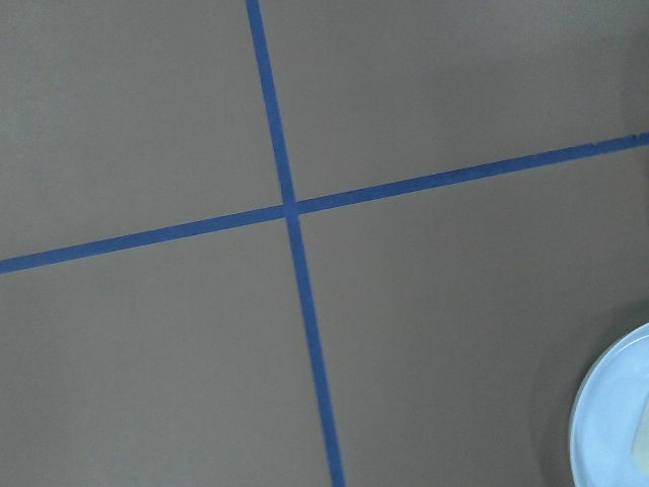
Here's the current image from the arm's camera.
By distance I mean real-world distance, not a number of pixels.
Could you work out the distance between the spot at pixel (594, 176) and the spot at pixel (562, 359)? No need to be exact. -> My estimate is 141 mm.
How much distance separates the camera from the spot at pixel (57, 23)? No need to be exact. -> It's roughly 363 mm from the lens.
At what distance from the camera does the spot at pixel (494, 71) appear? No need to be exact. -> I'd say 362 mm.
So how far away from us is the spot at pixel (594, 176) in this picture? No need to be exact. -> About 358 mm.
please estimate depth for the spot at pixel (594, 363)
No need to be exact. -> 334 mm from the camera.
At what distance from the camera does the spot at pixel (601, 103) appear? No need to be exact. -> The spot at pixel (601, 103) sits about 360 mm away.
